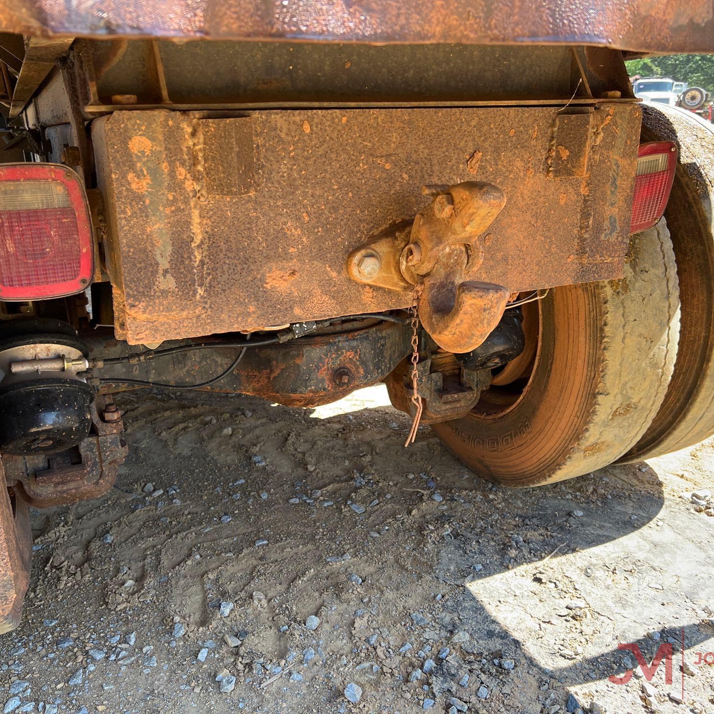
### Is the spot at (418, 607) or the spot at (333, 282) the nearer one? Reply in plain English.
Looks like the spot at (333, 282).

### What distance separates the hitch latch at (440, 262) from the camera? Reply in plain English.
It's roughly 4.3 feet from the lens.

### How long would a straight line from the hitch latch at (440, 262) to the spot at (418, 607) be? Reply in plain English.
Roughly 2.2 feet in a straight line.

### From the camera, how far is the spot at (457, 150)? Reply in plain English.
Roughly 4.4 feet.

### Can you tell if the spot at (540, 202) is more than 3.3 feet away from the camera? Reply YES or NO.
YES.

